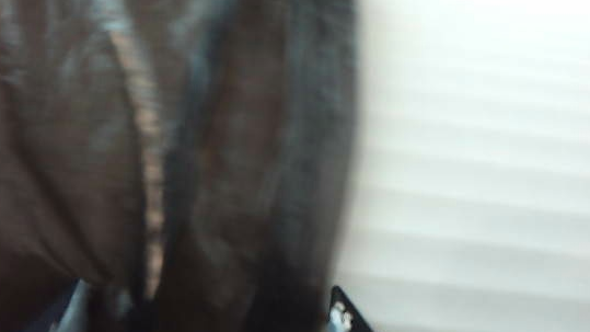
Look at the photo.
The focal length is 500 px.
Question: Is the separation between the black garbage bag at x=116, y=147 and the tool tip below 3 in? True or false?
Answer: True.

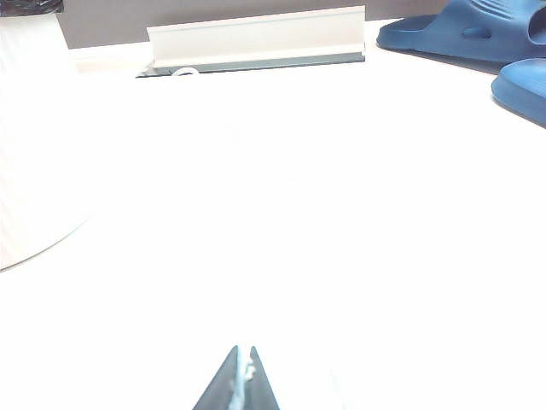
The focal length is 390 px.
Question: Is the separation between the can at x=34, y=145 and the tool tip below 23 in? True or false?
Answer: True.

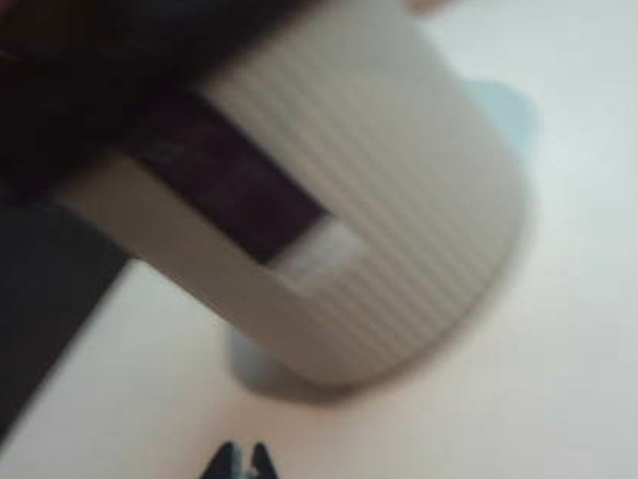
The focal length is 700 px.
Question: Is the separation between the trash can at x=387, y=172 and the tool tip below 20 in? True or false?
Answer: True.

